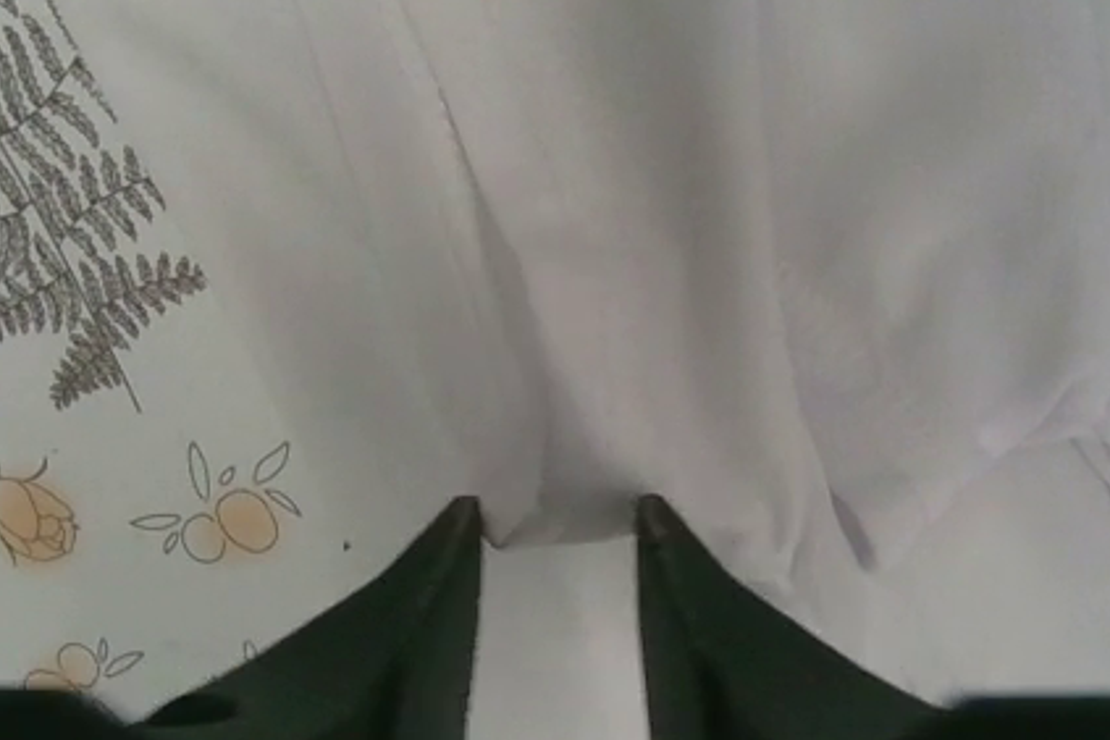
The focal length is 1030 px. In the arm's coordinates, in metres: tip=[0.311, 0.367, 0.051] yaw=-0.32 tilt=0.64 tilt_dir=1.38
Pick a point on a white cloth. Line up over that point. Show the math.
White cloth: pixel (783, 137)
Where the gripper would land: (565, 486)
Error right in the image ≈ 0.033 m
Error up in the image ≈ 0.054 m
Image right, in the arm's axes = (cos(yaw), sin(yaw)) = (cos(-0.32), sin(-0.32)) = (0.949, -0.315)
Image up, in the arm's axes = (-sin(yaw), cos(yaw)) = (0.315, 0.949)
Move = error right * image right + error up * image up = 0.033 * (0.949, -0.315) + 0.054 * (0.315, 0.949) = (0.048, 0.041) m
Goal = tip + move = (0.311, 0.367) + (0.048, 0.041) = (0.359, 0.408) m
Distance to move = sqrt(0.048^2 + 0.041^2) = 0.063 m
Lined up before the move (within 0.02 m)? 0.063 >= 0.02, so no
